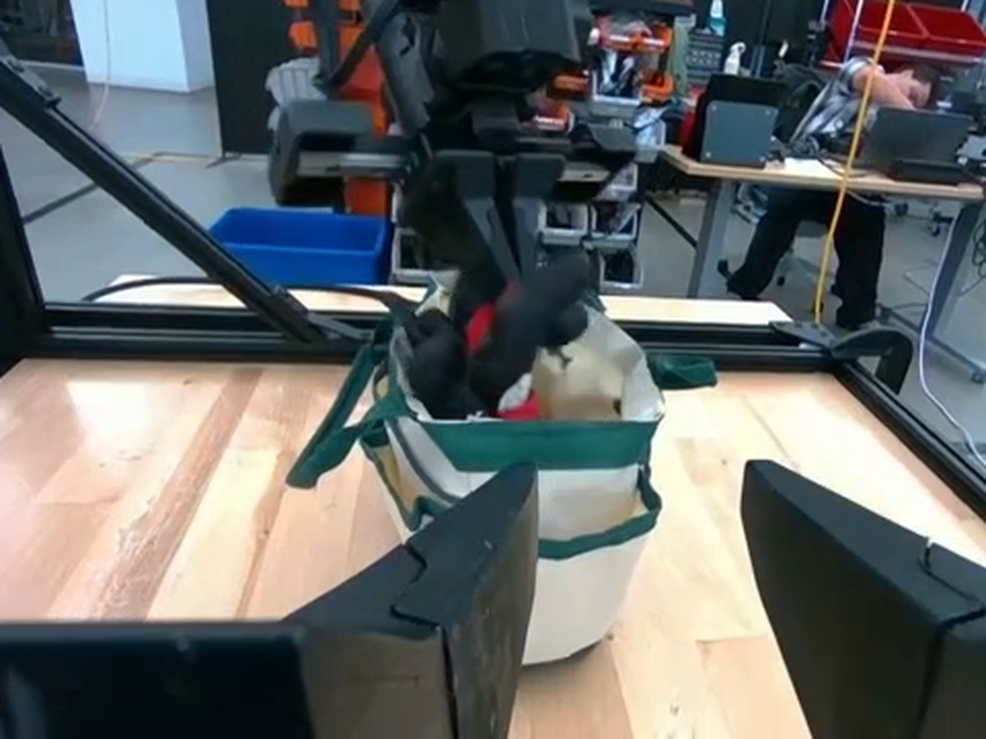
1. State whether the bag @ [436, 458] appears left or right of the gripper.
left
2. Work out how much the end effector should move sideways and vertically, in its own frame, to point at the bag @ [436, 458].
left 0.065 metres / down 0.068 metres
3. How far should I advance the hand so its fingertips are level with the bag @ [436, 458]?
approximately 0.137 metres
